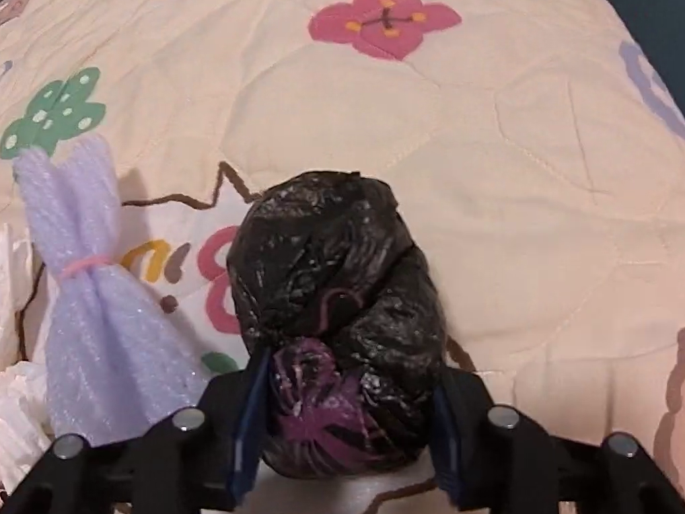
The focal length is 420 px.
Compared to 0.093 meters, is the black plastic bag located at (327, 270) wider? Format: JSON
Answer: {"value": false}
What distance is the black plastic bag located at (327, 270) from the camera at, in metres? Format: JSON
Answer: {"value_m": 0.094}
